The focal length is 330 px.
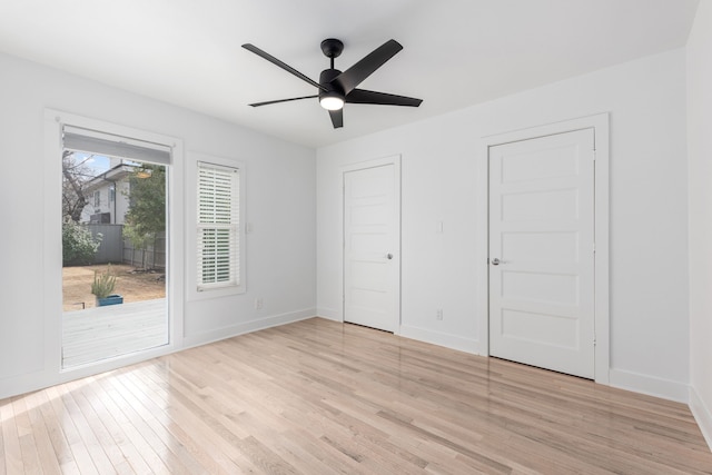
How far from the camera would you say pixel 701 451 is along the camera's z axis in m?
1.89

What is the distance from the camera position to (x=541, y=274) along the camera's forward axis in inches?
123

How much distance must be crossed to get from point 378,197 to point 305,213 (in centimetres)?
125

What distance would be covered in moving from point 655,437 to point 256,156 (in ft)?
14.9

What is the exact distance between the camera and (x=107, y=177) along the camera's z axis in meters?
3.62

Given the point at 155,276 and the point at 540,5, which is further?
the point at 155,276

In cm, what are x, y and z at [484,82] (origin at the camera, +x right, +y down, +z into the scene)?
(117, -141, 302)

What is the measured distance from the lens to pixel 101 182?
3576 mm

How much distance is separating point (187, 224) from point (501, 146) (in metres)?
3.45

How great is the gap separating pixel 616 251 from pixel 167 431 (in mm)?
3576

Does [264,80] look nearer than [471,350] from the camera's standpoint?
Yes

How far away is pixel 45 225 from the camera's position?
8.98 ft

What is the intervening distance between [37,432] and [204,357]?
1379 mm

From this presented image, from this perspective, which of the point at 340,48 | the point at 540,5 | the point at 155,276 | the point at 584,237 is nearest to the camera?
the point at 540,5

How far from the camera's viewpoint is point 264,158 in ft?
14.7

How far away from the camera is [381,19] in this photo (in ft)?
6.96

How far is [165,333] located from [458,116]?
4069 mm

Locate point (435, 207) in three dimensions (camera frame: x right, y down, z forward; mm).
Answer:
(921, -348, 3838)

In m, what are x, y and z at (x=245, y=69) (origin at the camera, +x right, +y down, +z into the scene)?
(-0.93, -1.40, 2.77)

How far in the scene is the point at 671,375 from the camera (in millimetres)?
2496

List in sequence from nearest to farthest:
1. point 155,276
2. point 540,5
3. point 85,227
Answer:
1. point 540,5
2. point 85,227
3. point 155,276

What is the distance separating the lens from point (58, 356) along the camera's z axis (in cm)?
279
